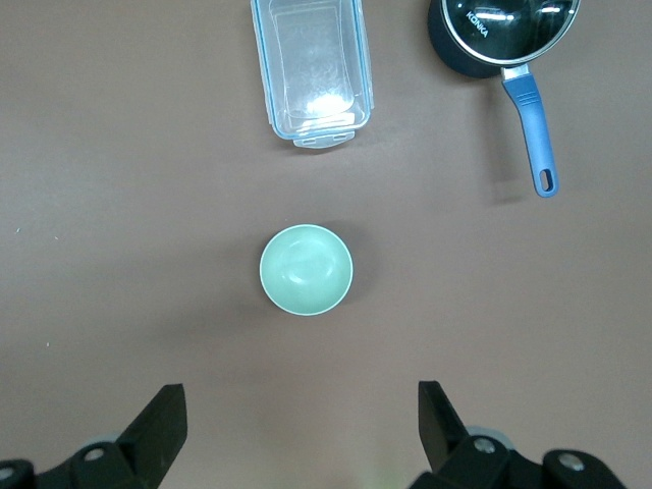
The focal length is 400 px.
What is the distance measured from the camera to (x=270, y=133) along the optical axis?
58.3cm

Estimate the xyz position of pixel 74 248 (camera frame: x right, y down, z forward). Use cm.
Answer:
(-39.8, 0.3, 61.3)

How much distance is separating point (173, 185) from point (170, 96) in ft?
0.43

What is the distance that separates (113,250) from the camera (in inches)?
24.09

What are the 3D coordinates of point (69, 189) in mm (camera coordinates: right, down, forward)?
(-395, -86, 596)

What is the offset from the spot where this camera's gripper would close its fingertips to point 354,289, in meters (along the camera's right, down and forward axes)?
(0.051, 0.009, 0.458)

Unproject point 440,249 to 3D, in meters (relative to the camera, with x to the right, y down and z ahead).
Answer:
(0.173, 0.005, 0.610)

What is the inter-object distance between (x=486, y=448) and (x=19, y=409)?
2.679 ft

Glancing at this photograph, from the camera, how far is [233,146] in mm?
585

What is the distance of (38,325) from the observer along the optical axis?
63.4 cm

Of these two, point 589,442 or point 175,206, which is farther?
point 589,442

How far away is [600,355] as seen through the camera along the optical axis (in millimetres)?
634

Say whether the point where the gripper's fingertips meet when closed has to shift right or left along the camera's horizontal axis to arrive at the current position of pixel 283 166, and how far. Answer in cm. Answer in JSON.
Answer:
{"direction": "left", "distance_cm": 5.6}

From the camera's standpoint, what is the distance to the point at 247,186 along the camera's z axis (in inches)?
23.46

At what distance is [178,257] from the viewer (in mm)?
613

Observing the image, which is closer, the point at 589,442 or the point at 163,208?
the point at 163,208

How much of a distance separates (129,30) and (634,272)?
33.13 inches

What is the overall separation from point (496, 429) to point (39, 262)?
792mm

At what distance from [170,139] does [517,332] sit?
616 millimetres

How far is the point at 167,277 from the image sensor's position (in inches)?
24.32

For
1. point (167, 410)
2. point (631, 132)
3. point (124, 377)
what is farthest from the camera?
point (124, 377)

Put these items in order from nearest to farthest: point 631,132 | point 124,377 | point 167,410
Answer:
1. point 167,410
2. point 631,132
3. point 124,377

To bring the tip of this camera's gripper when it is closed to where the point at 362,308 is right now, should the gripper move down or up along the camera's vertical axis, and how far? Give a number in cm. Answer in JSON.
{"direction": "down", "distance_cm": 3.9}

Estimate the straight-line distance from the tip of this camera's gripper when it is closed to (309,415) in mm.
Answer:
539

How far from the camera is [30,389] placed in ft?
2.13

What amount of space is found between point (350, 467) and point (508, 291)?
0.40 metres
